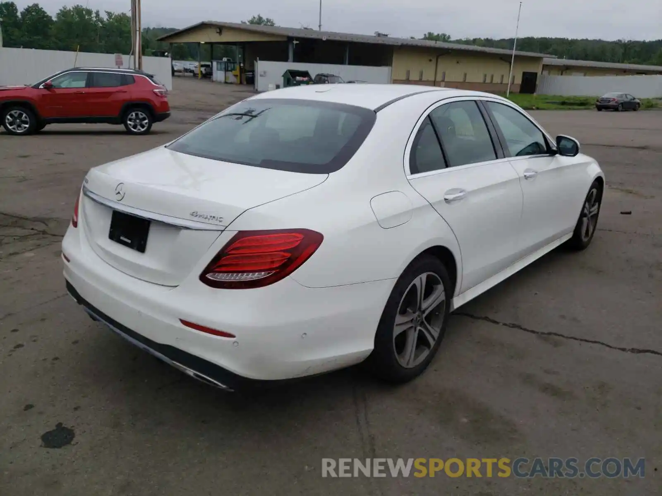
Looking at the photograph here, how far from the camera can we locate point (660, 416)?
122 inches

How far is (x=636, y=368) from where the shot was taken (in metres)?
3.61

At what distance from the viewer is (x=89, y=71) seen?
14.6 m

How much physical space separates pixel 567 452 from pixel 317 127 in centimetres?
221

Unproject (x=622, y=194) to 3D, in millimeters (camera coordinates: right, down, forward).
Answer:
(4668, -858, 9070)

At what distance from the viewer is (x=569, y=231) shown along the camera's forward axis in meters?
5.41

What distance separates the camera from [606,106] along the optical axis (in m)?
39.3

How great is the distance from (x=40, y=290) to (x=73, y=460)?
230cm

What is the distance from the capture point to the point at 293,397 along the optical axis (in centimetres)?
317

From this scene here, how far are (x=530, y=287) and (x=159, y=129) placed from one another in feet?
46.9

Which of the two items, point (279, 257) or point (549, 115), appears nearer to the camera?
point (279, 257)

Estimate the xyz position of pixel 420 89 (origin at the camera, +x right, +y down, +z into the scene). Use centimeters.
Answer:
(61, -109, 390)

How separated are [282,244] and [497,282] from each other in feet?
7.34

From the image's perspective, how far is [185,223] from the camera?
100 inches

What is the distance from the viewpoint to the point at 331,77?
3412cm

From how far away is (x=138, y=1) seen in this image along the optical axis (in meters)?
23.4

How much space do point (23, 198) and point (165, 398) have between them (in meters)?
5.61

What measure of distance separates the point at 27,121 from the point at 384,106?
43.8ft

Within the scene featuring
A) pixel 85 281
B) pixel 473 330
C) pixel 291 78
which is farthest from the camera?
pixel 291 78

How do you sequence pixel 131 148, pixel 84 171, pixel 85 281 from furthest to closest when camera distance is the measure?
pixel 131 148 → pixel 84 171 → pixel 85 281

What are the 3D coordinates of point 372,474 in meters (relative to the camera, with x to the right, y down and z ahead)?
(0.19, 1.04, 2.60)

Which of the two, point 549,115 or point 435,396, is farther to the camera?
point 549,115

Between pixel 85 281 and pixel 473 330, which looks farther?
pixel 473 330
